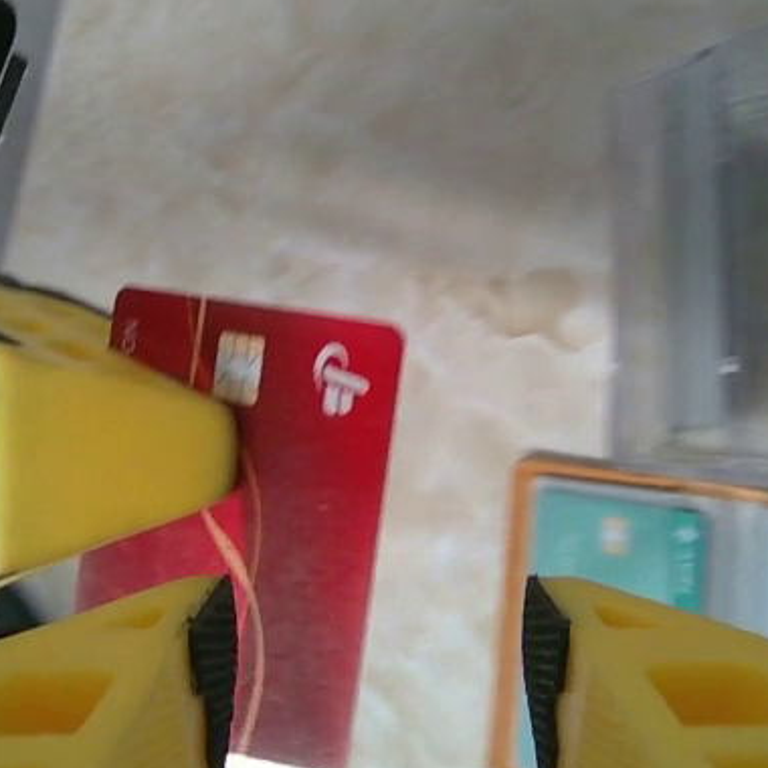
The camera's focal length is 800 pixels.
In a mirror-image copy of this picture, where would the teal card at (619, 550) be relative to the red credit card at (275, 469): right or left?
left
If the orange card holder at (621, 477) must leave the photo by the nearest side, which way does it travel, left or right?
right
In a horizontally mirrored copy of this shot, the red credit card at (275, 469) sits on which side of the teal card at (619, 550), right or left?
right
